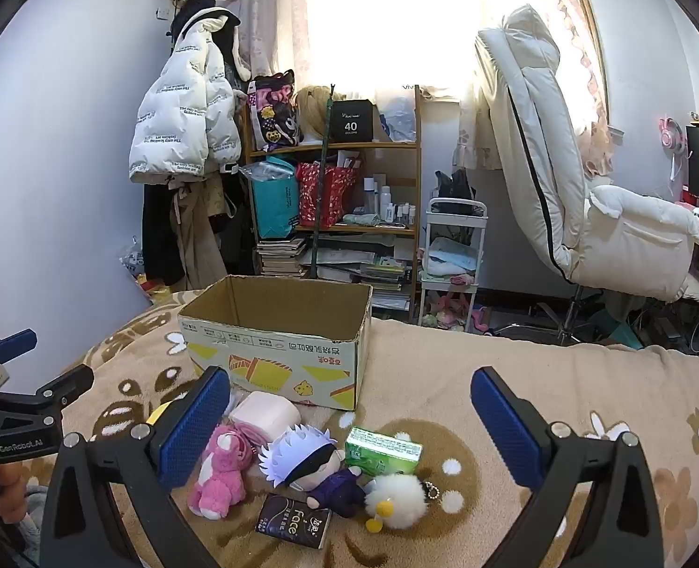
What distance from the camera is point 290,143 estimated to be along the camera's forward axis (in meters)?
1.052

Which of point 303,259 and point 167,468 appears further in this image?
point 303,259

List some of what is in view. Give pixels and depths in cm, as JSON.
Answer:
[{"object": "white-haired doll", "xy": [312, 457], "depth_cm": 24.1}]

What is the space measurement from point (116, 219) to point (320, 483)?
1371 mm

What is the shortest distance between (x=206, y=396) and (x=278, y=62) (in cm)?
141.9

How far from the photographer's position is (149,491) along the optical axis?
0.040 m

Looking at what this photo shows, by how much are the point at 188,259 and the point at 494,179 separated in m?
1.381

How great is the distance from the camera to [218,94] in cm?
85.3

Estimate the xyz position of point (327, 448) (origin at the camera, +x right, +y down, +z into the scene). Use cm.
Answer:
(-2.2, 16.5, 25.6)

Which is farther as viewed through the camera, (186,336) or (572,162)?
(572,162)

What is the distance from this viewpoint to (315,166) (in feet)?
3.327

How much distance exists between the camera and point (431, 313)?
1.124 m

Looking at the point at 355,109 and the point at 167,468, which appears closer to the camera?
the point at 167,468

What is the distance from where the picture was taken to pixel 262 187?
3.370 ft

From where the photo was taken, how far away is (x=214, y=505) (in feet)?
0.618

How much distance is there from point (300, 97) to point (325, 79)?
0.168 meters

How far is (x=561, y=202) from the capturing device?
548 mm

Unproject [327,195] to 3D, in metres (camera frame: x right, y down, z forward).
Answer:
(-0.082, -0.333, 1.047)
